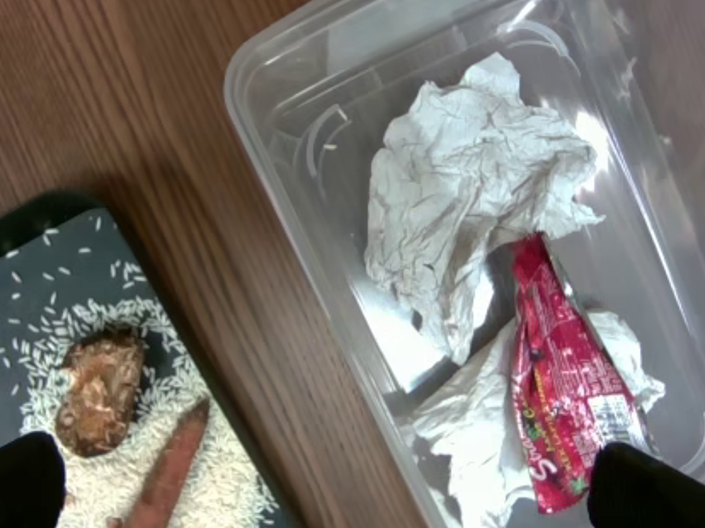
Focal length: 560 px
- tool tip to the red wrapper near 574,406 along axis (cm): 14.5
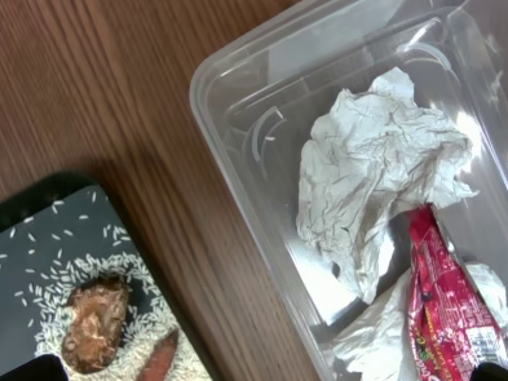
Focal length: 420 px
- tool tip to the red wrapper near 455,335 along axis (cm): 14.5
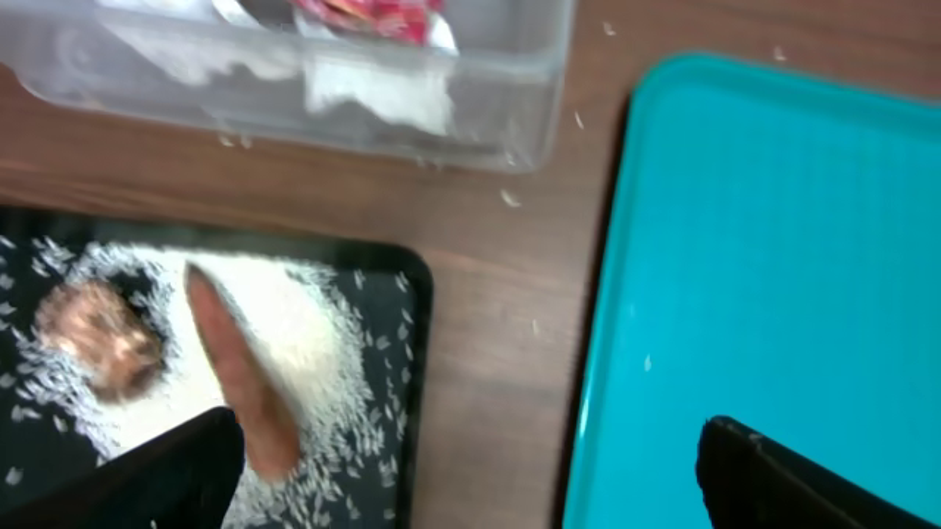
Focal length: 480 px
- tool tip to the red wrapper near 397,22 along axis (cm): 22.5
